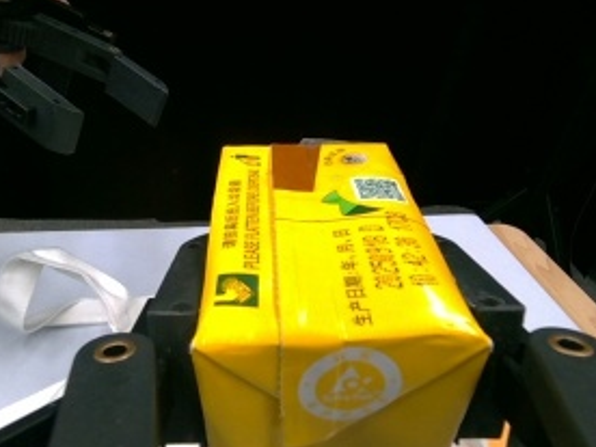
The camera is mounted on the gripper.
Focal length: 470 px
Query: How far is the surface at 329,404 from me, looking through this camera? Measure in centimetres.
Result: 6.8cm
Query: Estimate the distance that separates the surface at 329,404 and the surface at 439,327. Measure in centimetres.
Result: 1.9cm
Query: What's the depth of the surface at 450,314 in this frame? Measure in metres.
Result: 0.067m
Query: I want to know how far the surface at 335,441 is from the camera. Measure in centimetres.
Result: 7.3cm
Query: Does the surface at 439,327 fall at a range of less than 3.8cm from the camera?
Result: no
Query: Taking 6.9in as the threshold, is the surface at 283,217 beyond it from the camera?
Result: no
